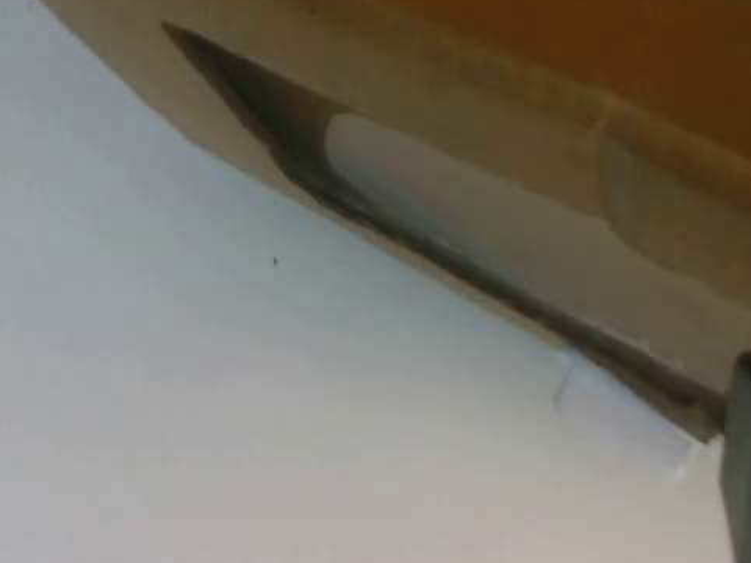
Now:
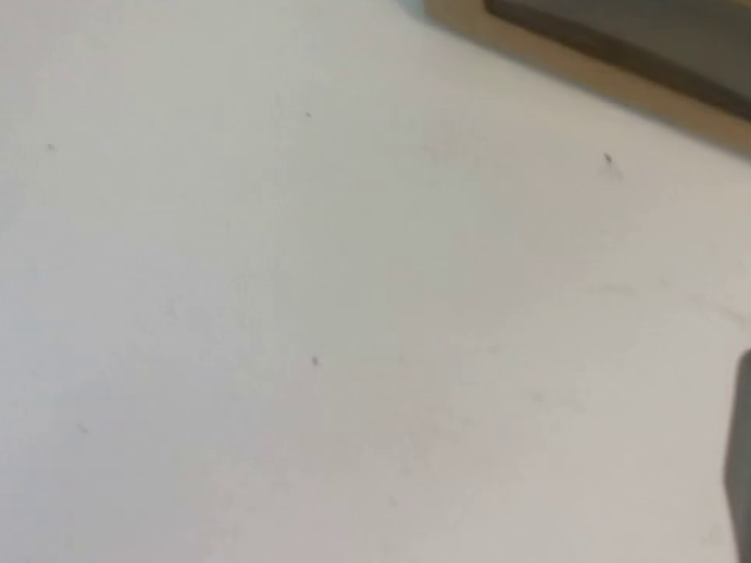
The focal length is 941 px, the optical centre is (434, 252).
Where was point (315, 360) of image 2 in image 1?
out of view
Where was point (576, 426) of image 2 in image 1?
out of view
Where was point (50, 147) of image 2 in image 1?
out of view
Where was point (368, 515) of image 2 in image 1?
out of view
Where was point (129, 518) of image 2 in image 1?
out of view
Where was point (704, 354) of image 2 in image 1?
out of view
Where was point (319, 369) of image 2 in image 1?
out of view
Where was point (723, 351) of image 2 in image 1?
out of view
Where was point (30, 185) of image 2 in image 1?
out of view
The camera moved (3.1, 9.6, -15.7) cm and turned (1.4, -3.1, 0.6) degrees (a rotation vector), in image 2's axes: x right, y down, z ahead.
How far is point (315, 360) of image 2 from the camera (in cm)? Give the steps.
Match in image 1: out of view, so can't triangulate
Depth ≈ 51.2 cm
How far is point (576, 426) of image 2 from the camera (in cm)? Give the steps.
Match in image 1: out of view, so can't triangulate
Depth ≈ 46.6 cm
